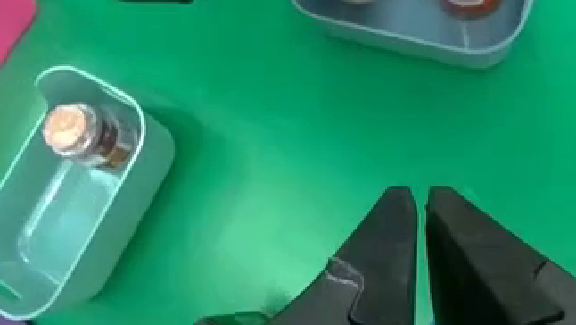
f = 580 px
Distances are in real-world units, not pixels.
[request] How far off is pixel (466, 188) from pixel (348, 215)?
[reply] About 81 mm apart.
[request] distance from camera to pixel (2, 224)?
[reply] Approximately 458 mm.
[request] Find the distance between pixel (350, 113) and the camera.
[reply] Close to 409 mm.
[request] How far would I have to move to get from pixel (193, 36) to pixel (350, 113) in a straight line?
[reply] That's roughly 146 mm.
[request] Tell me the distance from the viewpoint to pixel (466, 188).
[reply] Maybe 371 mm.
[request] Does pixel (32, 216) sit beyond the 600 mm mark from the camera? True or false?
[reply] False.
